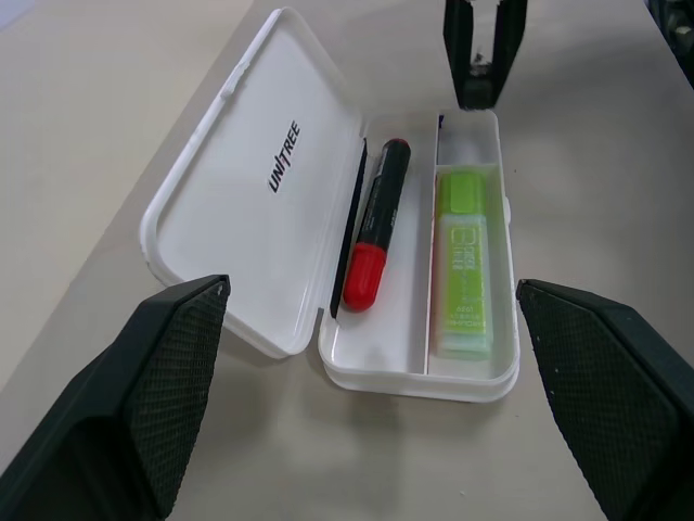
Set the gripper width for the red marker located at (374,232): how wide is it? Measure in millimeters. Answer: 17 mm
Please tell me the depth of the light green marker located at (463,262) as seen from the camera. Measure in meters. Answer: 0.215 m
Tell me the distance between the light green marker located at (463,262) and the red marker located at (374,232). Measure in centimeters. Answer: 4.8 cm
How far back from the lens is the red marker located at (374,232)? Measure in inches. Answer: 8.9 in
